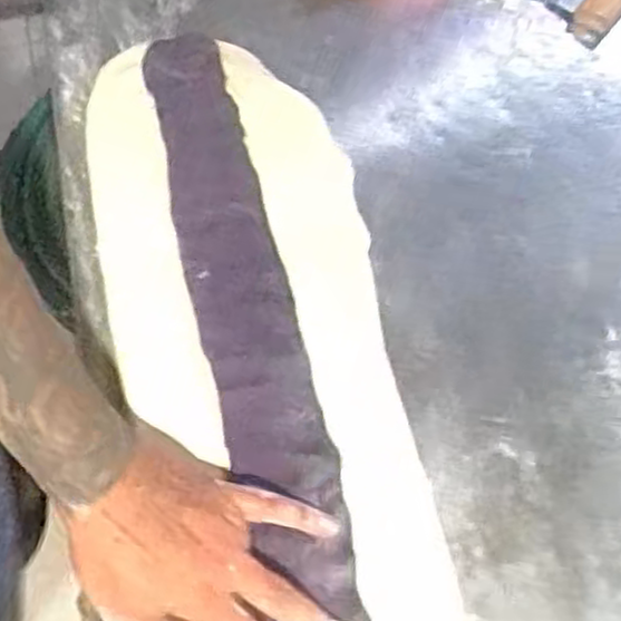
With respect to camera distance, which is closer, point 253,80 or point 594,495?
point 594,495

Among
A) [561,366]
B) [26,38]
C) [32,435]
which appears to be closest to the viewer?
[32,435]

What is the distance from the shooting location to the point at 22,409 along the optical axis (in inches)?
15.81

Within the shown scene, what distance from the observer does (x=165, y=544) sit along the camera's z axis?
452 millimetres

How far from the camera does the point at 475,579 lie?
528 millimetres

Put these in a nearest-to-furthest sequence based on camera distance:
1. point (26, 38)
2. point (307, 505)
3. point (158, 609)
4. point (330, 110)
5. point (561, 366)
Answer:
point (158, 609) → point (307, 505) → point (561, 366) → point (330, 110) → point (26, 38)

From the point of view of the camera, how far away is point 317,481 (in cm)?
52.5

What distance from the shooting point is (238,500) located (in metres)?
0.497

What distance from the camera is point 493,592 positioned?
0.526m

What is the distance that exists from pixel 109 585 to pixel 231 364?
0.160 meters

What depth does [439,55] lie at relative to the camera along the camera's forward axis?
0.678m

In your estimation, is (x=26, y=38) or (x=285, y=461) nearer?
(x=285, y=461)

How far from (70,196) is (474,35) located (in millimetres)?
353

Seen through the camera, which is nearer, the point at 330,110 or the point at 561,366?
the point at 561,366

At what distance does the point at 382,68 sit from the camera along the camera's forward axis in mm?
681

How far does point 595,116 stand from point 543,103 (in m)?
0.041

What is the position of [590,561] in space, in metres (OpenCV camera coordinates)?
(0.175, 0.157, 0.541)

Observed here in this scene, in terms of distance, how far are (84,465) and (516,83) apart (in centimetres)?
45.7

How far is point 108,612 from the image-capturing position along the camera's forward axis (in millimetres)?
453

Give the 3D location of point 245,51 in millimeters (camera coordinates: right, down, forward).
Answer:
(-52, -207, 650)

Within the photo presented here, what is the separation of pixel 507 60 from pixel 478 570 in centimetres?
39.7

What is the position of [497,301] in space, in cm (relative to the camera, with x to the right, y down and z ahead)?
(13.4, -0.7, 60.7)

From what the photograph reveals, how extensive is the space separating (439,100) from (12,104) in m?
1.309
